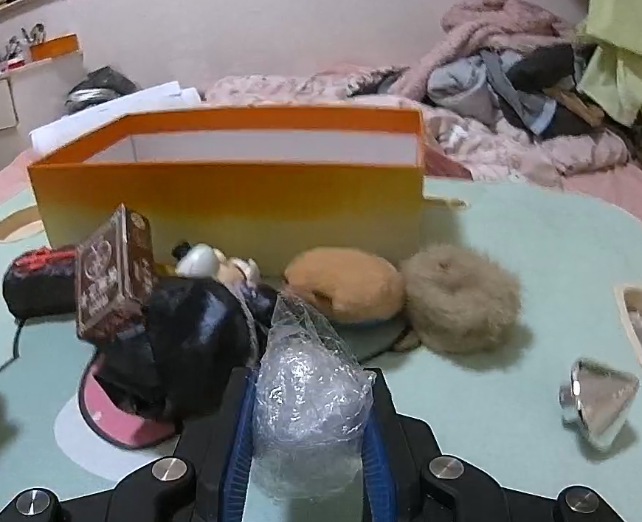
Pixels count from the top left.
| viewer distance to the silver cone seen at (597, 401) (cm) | 13.4 |
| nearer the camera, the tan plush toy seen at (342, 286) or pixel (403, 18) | tan plush toy seen at (342, 286) |
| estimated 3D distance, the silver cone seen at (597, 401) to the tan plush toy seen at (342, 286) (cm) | 11.0 |
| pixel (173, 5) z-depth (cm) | 133.3 |
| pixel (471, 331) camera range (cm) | 17.8 |
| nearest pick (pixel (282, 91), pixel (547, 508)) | pixel (547, 508) |
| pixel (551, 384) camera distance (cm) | 17.0 |
